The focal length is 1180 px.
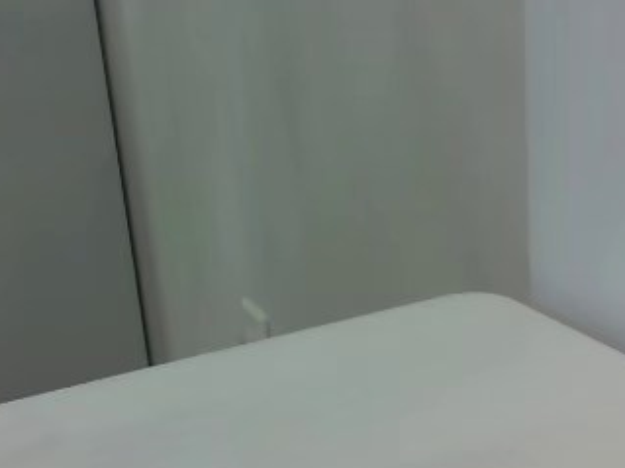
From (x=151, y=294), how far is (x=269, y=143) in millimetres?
753

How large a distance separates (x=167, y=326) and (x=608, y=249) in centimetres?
155.0

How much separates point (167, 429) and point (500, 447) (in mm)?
166

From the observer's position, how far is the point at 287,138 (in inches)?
57.65

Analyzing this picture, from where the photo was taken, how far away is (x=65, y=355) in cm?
228.6

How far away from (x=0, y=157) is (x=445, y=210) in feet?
3.91

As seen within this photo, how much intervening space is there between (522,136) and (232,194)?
3.209 ft

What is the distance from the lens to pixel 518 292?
76.9cm

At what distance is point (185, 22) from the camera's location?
1687 millimetres

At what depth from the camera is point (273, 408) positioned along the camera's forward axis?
2.039 feet

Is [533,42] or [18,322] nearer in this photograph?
[533,42]

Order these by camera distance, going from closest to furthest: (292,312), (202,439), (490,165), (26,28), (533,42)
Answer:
(202,439) → (533,42) → (490,165) → (292,312) → (26,28)

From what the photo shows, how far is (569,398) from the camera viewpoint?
0.61 m

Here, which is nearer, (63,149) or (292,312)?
(292,312)

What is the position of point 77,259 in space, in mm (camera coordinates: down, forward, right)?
(48, 2224, -446)

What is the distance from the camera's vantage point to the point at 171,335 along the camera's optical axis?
7.003 feet

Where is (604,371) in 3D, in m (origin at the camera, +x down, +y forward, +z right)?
(0.072, 0.639, 0.153)

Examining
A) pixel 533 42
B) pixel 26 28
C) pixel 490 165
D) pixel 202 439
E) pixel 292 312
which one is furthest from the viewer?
pixel 26 28

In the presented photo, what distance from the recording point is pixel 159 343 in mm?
2232

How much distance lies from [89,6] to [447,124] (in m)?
1.11

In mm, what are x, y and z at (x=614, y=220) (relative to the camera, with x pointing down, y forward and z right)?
(-7, 655, 162)

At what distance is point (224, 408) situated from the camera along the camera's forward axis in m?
0.62

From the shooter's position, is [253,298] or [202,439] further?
[253,298]
